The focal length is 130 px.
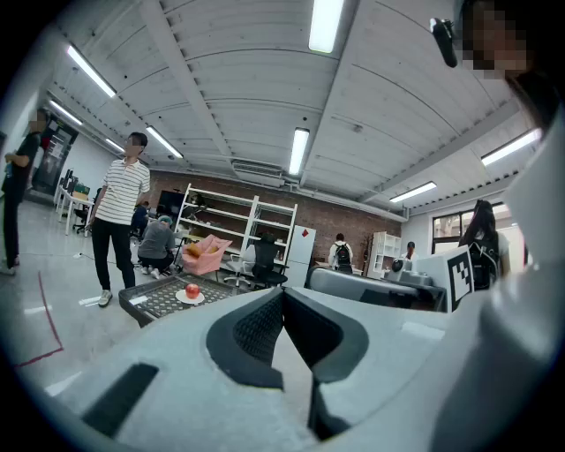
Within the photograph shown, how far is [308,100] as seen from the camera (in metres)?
1.381

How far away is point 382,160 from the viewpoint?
2.054 metres

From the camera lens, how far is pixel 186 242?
276.8 centimetres

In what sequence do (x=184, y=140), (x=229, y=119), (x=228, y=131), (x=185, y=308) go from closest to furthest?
(x=185, y=308) → (x=229, y=119) → (x=228, y=131) → (x=184, y=140)

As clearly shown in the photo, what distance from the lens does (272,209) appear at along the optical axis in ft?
11.621

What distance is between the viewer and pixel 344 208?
3.903 metres

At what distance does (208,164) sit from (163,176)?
7.076 feet

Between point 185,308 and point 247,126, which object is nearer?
point 185,308

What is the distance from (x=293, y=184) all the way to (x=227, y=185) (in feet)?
6.845

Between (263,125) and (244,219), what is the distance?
236.1 cm

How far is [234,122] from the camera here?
6.594 ft

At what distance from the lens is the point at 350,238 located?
12.304ft

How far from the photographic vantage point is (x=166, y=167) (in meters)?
3.953

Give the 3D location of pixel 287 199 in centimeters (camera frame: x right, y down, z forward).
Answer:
(13.8, -67.3, 390.2)

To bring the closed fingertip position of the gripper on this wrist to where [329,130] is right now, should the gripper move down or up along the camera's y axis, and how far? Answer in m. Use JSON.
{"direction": "up", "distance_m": 1.532}

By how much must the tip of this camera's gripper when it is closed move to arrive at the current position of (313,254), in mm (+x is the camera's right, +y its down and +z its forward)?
(874, 857, 3553)

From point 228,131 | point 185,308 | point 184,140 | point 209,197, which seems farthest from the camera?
point 209,197

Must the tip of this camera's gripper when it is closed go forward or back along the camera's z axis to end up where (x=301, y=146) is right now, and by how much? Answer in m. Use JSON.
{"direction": "forward", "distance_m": 1.766}

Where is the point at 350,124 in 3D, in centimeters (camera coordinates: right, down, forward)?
(101.1, -145.2, 158.9)

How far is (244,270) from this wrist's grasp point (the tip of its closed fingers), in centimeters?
257.7

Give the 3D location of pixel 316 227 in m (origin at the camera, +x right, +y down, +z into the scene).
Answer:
(0.980, 0.136, 3.794)

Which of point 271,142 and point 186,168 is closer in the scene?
point 271,142

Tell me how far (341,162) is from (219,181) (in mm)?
3579

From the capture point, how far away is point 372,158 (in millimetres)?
2111

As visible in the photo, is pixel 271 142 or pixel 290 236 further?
pixel 290 236

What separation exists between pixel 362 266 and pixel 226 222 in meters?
4.239

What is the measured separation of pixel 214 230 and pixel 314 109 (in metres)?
3.618
